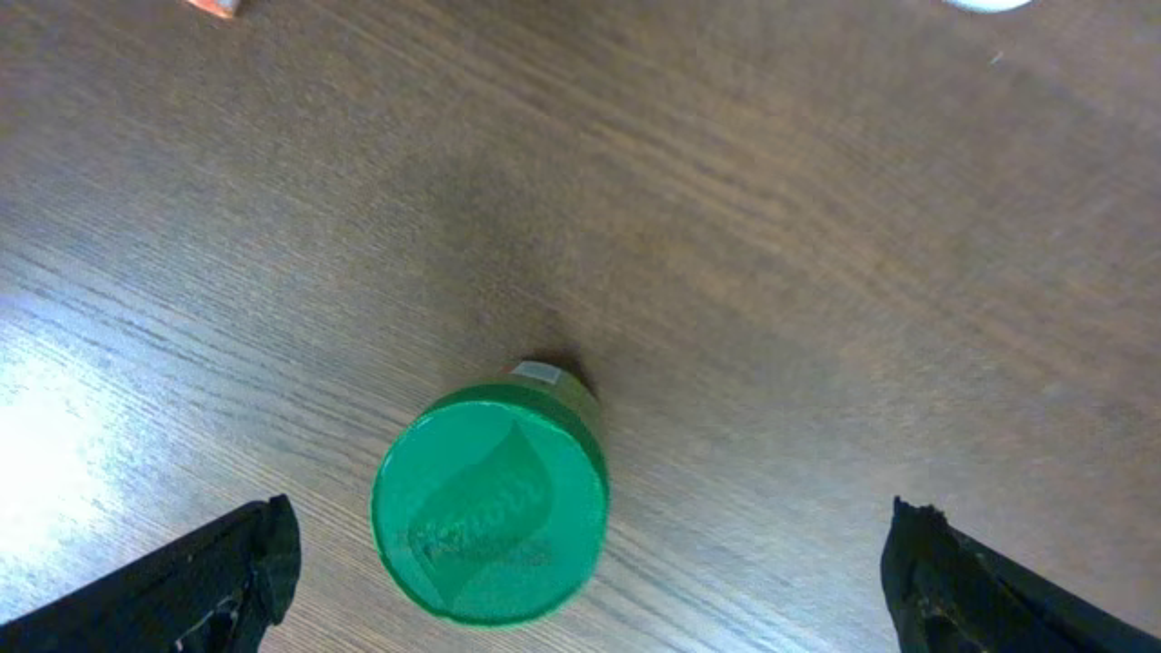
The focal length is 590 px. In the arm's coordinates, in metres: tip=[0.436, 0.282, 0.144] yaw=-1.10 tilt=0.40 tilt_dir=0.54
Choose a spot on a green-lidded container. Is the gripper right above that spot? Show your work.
Green-lidded container: pixel (490, 492)
Where the gripper would land: (583, 447)
Gap right in the picture ≈ -0.026 m
Gap up in the picture ≈ -0.013 m
Picture right, in the arm's axes = (cos(yaw), sin(yaw)) = (cos(-1.10), sin(-1.10)) = (0.454, -0.891)
Picture up, in the arm's axes = (-sin(yaw), cos(yaw)) = (0.891, 0.454)
Move = gap right · picture right + gap up · picture up = -0.026 · (0.454, -0.891) + (-0.013) · (0.891, 0.454) = (-0.023, 0.017) m
Goal = tip + move = (0.436, 0.282) + (-0.023, 0.017) = (0.413, 0.299) m
Length of the move = √((-0.023)² + 0.017²) = 0.029 m
Lined up (within 0.02 m)? 0.029 ≥ 0.02, so no
